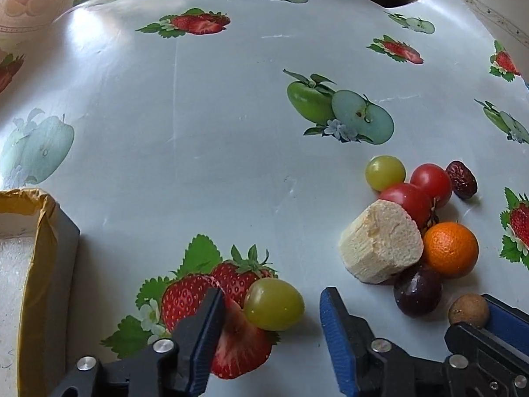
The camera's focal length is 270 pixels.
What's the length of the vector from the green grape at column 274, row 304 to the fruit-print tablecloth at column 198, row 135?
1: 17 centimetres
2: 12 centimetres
2
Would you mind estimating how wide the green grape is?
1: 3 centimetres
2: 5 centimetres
1
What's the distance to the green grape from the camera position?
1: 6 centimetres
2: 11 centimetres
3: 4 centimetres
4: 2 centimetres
2
